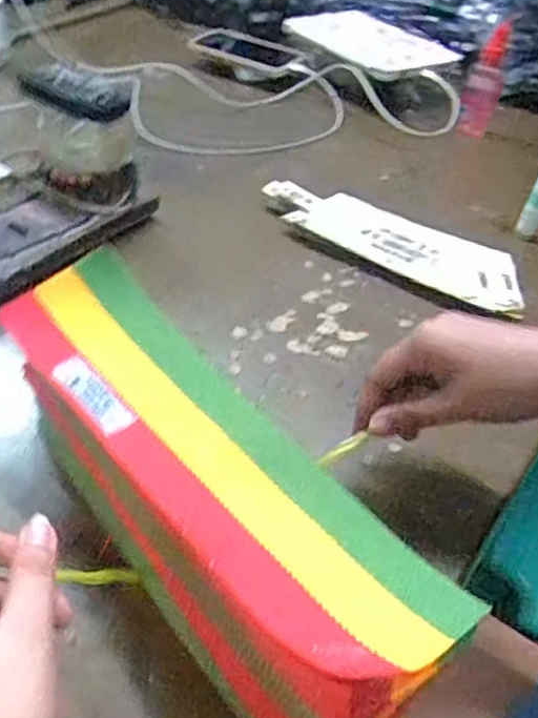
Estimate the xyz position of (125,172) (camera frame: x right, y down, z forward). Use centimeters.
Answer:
(-13.5, -17.3, 62.4)

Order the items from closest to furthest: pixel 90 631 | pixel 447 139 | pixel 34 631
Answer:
pixel 34 631
pixel 90 631
pixel 447 139

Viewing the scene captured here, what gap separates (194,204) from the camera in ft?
2.236

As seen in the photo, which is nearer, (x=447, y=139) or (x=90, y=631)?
(x=90, y=631)

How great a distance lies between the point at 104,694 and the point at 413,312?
15.23 inches

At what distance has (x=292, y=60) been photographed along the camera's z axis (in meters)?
0.940

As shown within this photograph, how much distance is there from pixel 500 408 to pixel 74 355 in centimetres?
23.6

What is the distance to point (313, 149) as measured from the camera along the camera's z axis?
2.613 feet

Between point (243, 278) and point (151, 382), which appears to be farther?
point (243, 278)

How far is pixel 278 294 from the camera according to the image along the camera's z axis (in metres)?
0.583

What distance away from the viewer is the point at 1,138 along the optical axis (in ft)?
2.671

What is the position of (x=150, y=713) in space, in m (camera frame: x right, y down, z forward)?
(-0.057, 0.172, 0.314)

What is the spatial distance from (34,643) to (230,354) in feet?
1.015

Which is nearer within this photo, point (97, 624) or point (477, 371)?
point (97, 624)

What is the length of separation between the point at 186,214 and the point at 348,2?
57.7 cm

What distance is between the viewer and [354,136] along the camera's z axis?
81.5 cm

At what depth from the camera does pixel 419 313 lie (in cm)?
57.8

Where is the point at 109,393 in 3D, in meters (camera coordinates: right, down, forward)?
(-0.086, 0.019, 0.355)

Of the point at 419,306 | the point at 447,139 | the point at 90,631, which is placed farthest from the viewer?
the point at 447,139

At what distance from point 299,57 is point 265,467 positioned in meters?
0.753

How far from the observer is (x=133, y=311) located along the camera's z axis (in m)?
0.397

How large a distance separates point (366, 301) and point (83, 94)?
0.293 meters

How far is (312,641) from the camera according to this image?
0.843 feet
